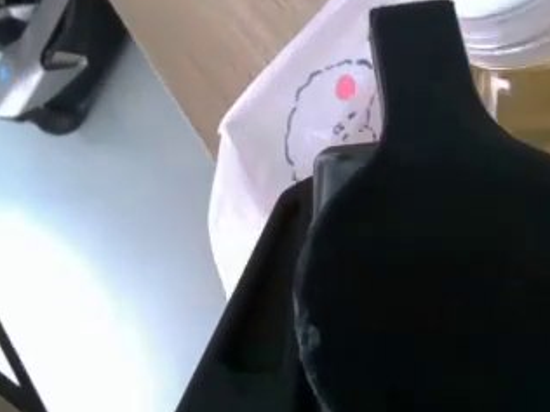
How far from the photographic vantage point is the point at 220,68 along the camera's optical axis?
0.396m

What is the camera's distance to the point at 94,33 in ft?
5.198

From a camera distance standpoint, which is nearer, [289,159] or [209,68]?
[289,159]

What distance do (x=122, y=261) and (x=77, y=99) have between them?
487 mm

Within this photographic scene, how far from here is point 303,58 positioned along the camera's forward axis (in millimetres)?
267

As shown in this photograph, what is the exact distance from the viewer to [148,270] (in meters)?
1.478

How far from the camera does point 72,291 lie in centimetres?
164.2

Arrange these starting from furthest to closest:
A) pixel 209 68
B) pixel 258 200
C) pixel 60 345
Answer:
pixel 60 345 > pixel 209 68 > pixel 258 200

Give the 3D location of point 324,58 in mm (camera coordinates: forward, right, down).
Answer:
(263, 23, -68)

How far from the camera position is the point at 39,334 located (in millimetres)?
1689

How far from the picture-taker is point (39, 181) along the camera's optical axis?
6.095 feet

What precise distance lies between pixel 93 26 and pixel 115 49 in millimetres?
91

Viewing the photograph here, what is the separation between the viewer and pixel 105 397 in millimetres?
1464

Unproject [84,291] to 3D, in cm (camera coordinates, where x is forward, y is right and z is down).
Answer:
(161.1, -50.5, 23.2)

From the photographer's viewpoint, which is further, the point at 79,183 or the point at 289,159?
the point at 79,183

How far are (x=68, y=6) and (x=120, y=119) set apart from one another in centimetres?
31.3

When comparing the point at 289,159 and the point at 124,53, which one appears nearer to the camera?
the point at 289,159

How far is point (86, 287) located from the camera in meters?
1.610

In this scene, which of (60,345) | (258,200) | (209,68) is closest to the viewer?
(258,200)

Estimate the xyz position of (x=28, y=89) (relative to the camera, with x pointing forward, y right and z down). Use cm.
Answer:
(157.5, -62.3, -29.8)

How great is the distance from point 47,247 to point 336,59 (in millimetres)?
1651

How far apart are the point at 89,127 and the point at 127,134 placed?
0.178m

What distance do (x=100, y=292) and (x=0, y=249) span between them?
0.525 m
